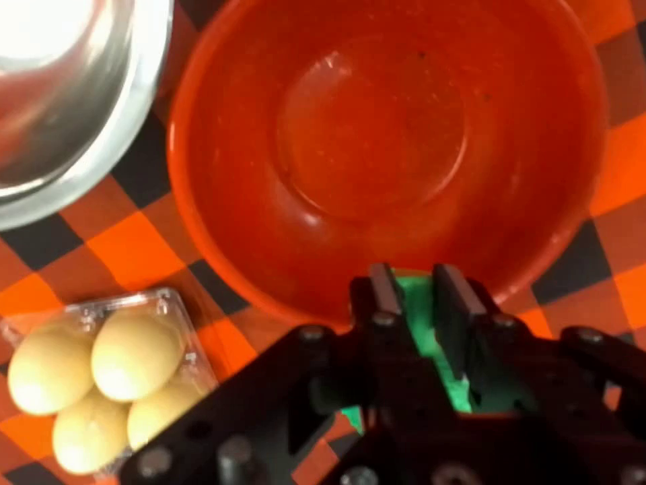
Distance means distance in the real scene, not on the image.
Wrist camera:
the spot at 335,151 ↔ the spot at 603,146 distance - 11.4 centimeters
measured depth of the spot at 603,146 - 18.6 centimeters
the spot at 482,461 range from camera - 7.5 centimeters
the spot at 276,354 camera range - 11.3 centimeters
